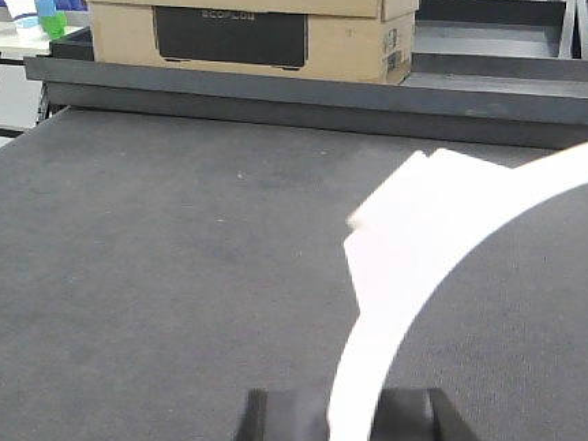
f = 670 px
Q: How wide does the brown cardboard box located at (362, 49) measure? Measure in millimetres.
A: My estimate is 88 millimetres.
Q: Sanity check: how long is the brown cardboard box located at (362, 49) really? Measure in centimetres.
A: I'd guess 50 centimetres.
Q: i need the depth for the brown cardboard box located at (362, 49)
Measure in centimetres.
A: Its depth is about 100 centimetres.
